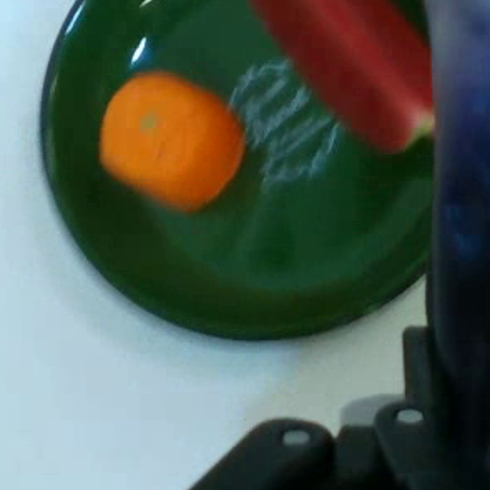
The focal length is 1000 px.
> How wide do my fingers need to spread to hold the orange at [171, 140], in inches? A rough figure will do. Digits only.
3
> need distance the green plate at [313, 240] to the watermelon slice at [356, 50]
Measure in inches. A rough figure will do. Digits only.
4
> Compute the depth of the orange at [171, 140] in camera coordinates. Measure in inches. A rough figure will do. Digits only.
18
